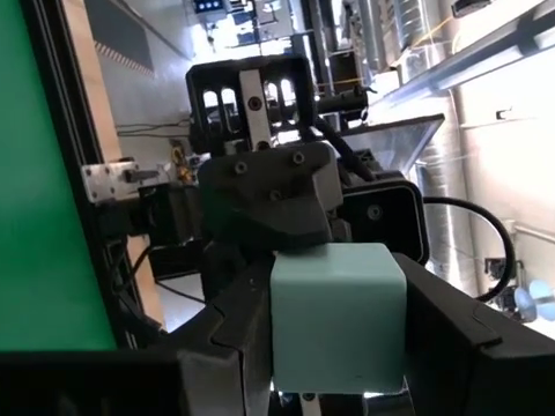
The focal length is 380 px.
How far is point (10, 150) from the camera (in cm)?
39.1
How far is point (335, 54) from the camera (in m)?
4.774
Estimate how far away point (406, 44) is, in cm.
396.3
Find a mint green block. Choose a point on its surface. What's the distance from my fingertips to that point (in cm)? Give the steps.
Where the fingertips would meet: pixel (325, 277), depth ≈ 11.0 cm
Mint green block: pixel (338, 282), depth ≈ 8.0 cm
Ahead = object depth - fingertip depth = 8.0 - 11.0 = -3.0 cm
Right of the fingertips ≈ 0.0 cm
Down from the fingertips ≈ -0.4 cm
Straight-line distance = √(ahead² + right² + down²) = √((-3.0)² + 0.0² + (-0.4)²) = 3.0 cm
